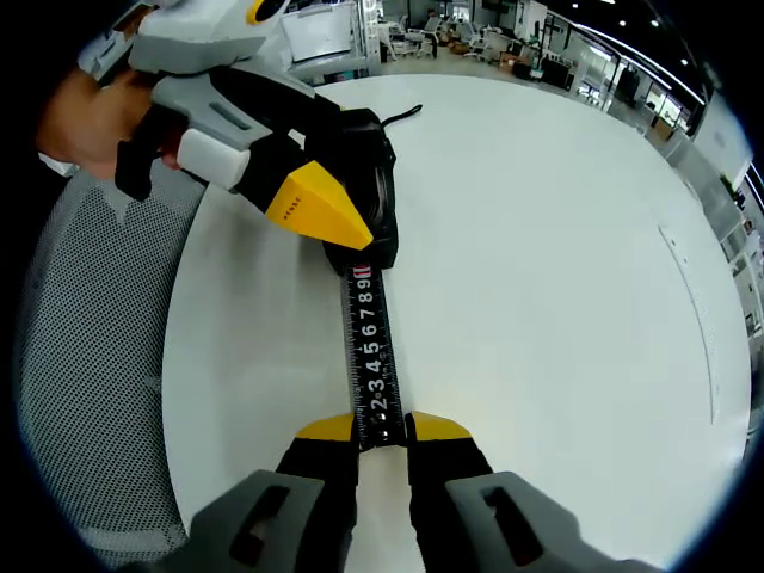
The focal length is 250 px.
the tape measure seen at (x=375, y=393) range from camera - 4.6 in
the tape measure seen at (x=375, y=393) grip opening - 0.9 in
